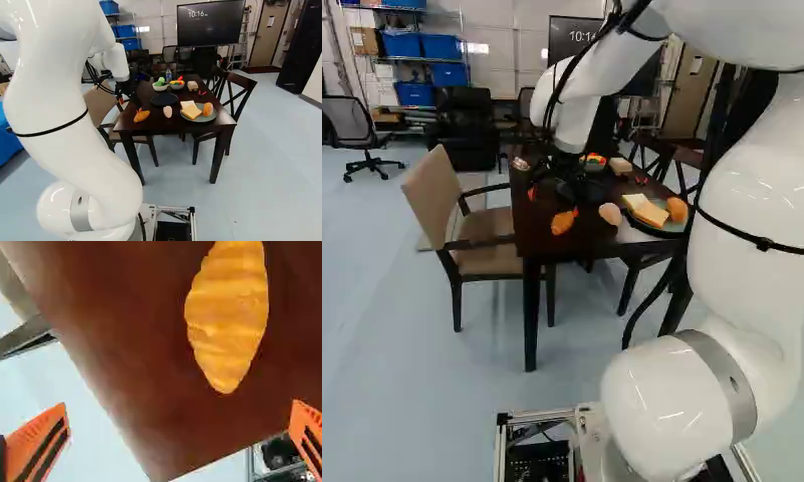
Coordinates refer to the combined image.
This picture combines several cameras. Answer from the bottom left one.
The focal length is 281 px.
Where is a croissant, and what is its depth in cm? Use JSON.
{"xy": [229, 307], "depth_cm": 21.3}
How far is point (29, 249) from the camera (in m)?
0.29
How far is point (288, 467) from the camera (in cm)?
76.9
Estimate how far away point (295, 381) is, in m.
0.26
